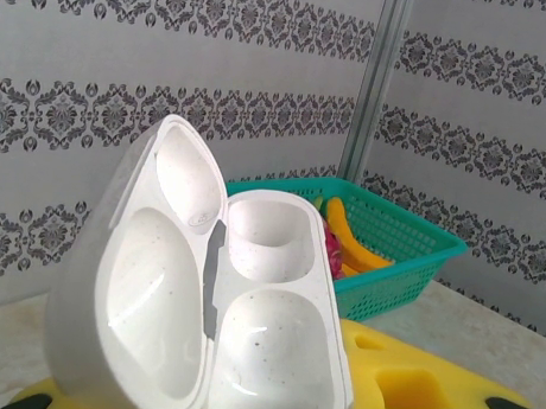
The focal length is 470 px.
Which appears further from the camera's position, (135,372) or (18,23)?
(18,23)

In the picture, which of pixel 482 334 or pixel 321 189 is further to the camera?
pixel 321 189

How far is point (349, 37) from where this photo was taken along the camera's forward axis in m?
0.773

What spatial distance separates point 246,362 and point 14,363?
0.436 metres

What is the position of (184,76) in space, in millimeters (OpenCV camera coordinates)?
(-106, -154, 552)

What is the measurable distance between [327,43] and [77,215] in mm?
462

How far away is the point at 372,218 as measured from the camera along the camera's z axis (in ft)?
2.473

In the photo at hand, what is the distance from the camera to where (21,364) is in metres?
0.421

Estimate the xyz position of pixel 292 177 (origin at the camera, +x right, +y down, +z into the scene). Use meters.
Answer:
(0.034, -0.048, 0.812)

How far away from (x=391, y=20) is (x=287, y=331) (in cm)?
83.9

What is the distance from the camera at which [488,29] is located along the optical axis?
73.4cm

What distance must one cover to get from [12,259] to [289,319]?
48.7 cm

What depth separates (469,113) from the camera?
2.541ft

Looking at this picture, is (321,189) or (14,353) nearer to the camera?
(14,353)

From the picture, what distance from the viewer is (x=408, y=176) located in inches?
33.85

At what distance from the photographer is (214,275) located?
0.079 meters

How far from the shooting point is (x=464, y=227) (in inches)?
31.89

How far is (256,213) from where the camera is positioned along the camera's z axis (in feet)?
0.323

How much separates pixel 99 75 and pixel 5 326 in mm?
267

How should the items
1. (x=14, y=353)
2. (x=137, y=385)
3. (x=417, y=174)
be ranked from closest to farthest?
1. (x=137, y=385)
2. (x=14, y=353)
3. (x=417, y=174)

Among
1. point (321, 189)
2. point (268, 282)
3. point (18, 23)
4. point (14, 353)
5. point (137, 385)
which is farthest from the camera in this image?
point (321, 189)

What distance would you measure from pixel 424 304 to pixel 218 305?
0.668 m

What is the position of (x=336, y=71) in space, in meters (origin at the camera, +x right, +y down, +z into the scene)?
(0.108, -0.226, 0.783)
